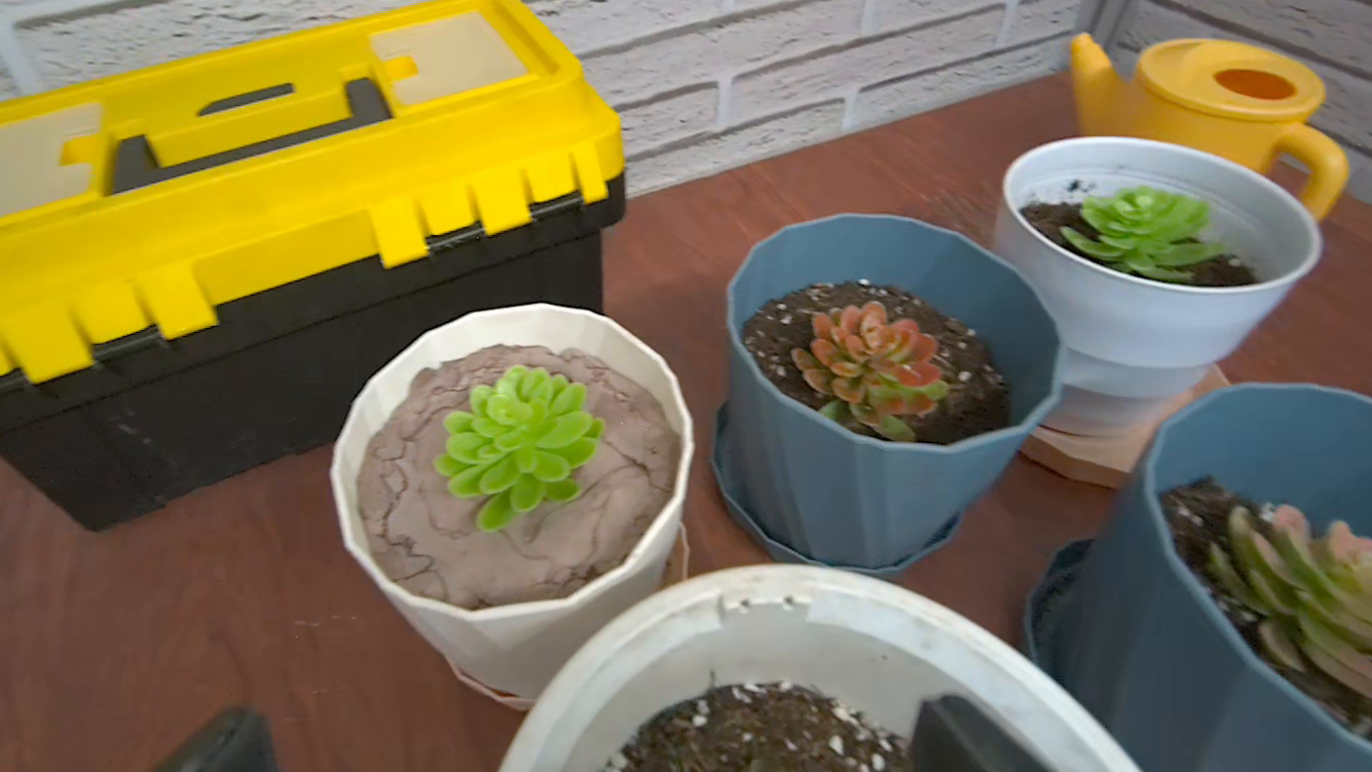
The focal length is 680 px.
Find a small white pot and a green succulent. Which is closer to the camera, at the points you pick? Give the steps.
Small white pot: at (824, 629), depth ~ 20.3 cm
Green succulent: at (528, 431), depth ~ 26.9 cm
Depths: 20.3 < 26.9
Closer to the camera: small white pot
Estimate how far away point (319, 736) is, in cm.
31.5
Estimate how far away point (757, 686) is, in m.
0.220
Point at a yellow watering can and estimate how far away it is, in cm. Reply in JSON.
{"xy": [1228, 99], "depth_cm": 38.4}
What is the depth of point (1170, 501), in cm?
28.1
